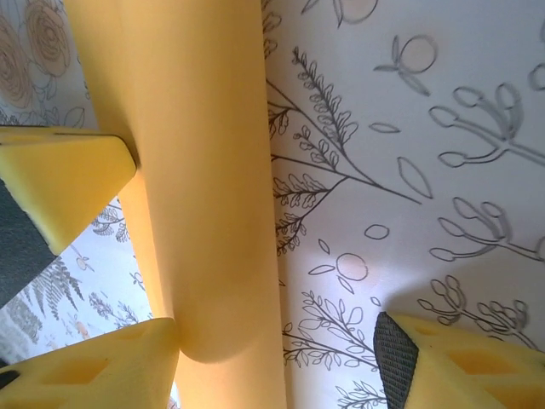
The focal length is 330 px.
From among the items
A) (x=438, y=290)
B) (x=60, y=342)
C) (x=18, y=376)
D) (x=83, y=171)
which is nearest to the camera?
(x=18, y=376)

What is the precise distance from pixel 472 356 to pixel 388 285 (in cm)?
2.4

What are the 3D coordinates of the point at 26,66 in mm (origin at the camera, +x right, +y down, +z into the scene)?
(-105, -59, 139)

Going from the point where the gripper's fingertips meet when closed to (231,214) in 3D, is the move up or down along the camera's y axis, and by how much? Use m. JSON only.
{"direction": "up", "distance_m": 0.033}

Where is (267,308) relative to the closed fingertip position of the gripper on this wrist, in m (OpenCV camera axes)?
(-0.003, -0.005, 0.002)

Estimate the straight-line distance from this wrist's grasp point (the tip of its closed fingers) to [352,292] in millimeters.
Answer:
24

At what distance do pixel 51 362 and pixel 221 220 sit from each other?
45 millimetres

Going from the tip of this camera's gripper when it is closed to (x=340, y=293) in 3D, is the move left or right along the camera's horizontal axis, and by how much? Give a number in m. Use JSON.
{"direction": "right", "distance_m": 0.018}

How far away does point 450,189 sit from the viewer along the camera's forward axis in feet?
0.236

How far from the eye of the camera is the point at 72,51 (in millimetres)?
121

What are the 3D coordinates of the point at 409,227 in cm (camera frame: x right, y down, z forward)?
(3.2, 0.6, 8.0)

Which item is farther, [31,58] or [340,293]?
[31,58]

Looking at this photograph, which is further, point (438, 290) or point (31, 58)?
point (31, 58)

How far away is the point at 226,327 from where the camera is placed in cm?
9.1

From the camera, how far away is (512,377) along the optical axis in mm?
59

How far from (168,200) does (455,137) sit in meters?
0.067

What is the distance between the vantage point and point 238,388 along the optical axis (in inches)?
3.96

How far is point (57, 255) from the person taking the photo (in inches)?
3.94

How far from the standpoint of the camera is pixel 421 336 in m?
0.074

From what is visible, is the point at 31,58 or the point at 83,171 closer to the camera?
the point at 83,171

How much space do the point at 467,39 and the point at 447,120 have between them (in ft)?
0.049

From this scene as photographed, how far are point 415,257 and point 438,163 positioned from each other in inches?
0.97

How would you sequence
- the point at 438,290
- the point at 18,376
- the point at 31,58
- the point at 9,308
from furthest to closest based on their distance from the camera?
the point at 9,308 > the point at 31,58 > the point at 438,290 > the point at 18,376

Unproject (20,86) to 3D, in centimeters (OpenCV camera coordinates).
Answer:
(-11.5, -5.3, 14.9)

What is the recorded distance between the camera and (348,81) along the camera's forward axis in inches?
2.94

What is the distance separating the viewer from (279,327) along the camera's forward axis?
0.105 meters
